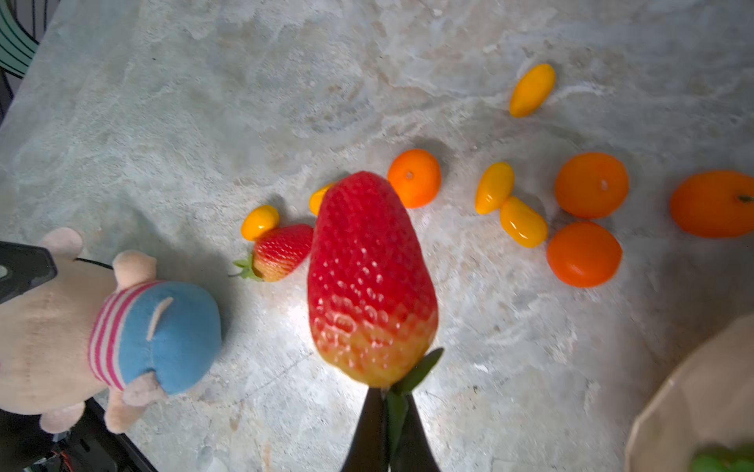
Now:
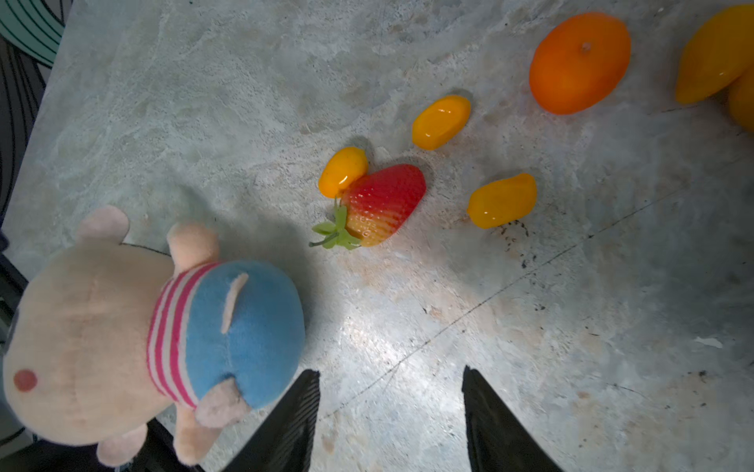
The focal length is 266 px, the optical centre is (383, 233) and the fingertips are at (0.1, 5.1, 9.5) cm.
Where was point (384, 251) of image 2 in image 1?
[287, 283]
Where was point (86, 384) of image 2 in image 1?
[38, 369]
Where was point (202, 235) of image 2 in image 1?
[142, 263]
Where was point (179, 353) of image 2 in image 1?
[114, 351]
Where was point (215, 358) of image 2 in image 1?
[141, 356]
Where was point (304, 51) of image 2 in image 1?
[242, 121]
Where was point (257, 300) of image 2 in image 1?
[179, 317]
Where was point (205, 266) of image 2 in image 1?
[142, 286]
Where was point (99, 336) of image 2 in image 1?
[51, 334]
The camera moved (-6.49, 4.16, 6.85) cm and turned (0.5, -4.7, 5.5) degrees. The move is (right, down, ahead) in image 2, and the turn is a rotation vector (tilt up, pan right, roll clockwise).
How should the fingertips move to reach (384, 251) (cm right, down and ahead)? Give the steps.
In image 1: (287, 283)
Lens distortion: small
Without the rotation = (287, 283) rotated by (-0.5, 4.7, -5.5) degrees = (316, 292)
Parallax in x = 316 - 384 = -68 px
Pixels from centre = 316 - 383 = -67 px
Depth = (focal length * move right - pixels from centre * move ahead) / parallax = (266 * (-6.49) - (-67) * 6.85) / (-68) = (-1726.34 - (-458.95)) / (-68) = -1267.39 / (-68) = 18.6 cm
Right of the camera = (x - centre x) * depth / focal length = (384 - 383) * 18.6 / 266 = 0.1 cm
Down from the camera = (y - centre y) * depth / focal length = (251 - 233) * 18.6 / 266 = 1.3 cm
Offset = (right, down, depth) - fingertips = (0.1, 1.3, 18.6) - (0.1, 5.1, 9.5) = (0.0, -3.8, 9.1) cm
Is that point where the fingertips would close? no
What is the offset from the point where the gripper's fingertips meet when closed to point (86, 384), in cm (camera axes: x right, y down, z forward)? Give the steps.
In image 1: (38, 369)
Lens distortion: small, but non-square pixels can throw off triangulation
Depth: about 13.8 cm
Right of the camera: about -15.5 cm
Down from the camera: about 7.3 cm
Offset = (right, down, depth) - fingertips = (-15.5, 7.3, 13.8) - (0.1, 5.1, 9.5) = (-15.6, 2.2, 4.3) cm
Is that point where the fingertips would close? no
